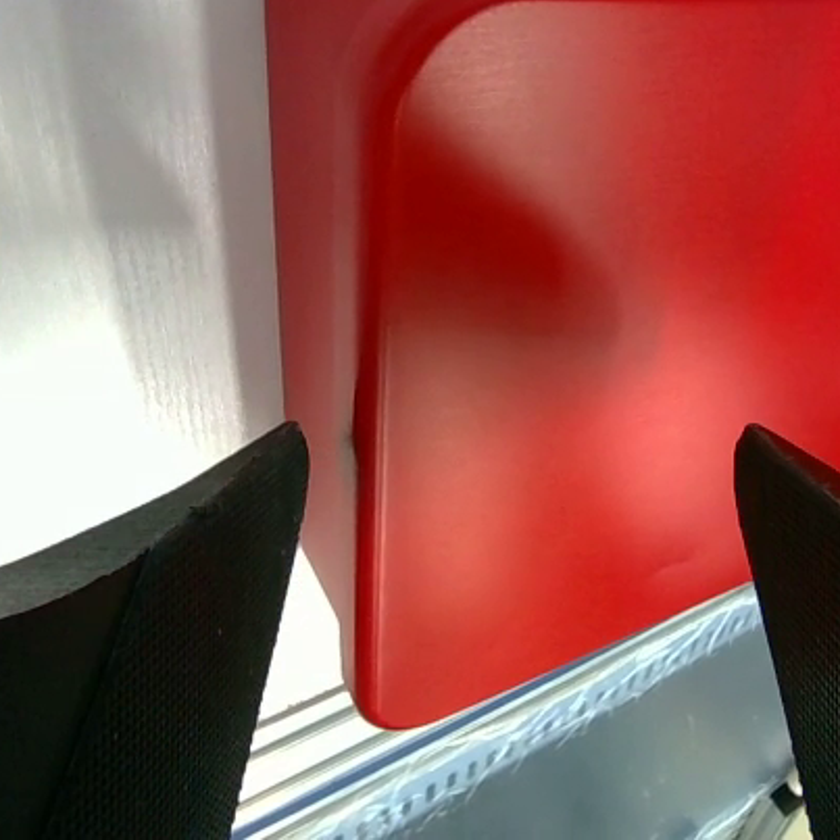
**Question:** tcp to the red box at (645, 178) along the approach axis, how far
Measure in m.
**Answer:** 0.027 metres

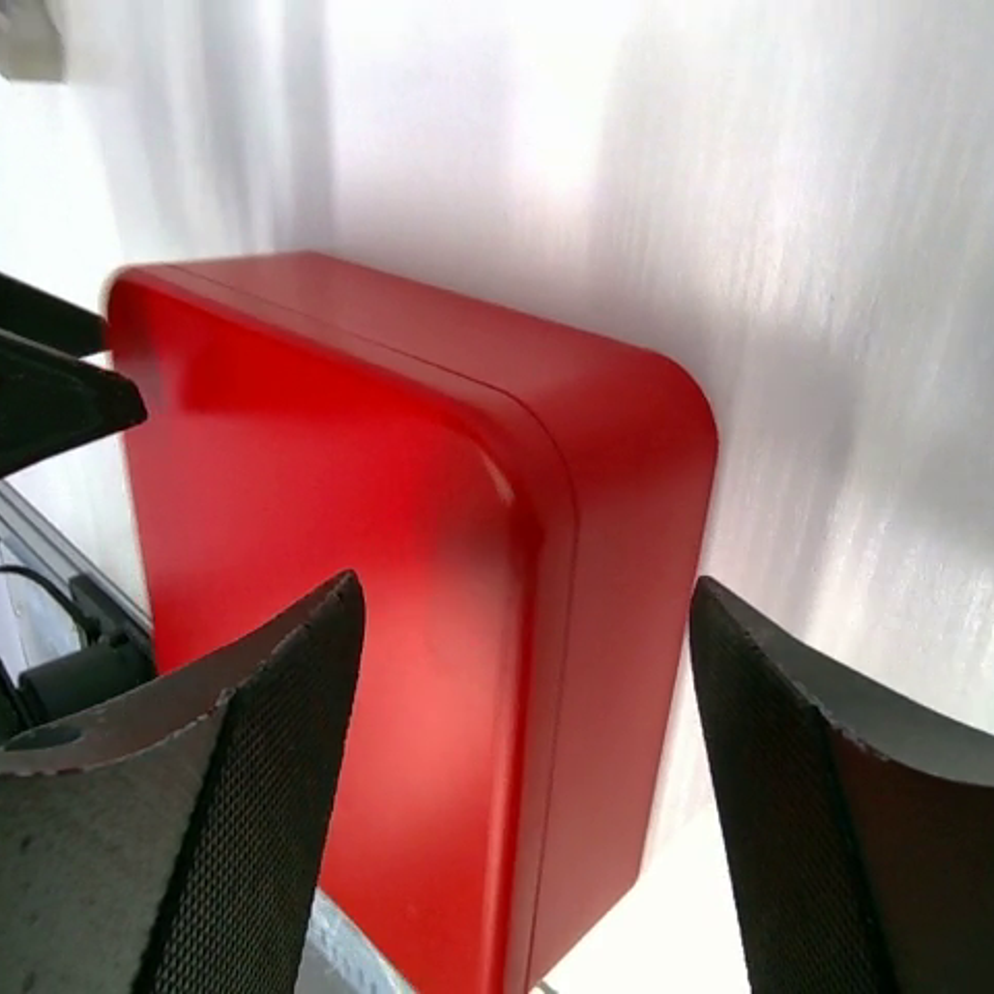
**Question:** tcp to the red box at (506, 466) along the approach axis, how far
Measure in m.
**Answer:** 0.014 metres

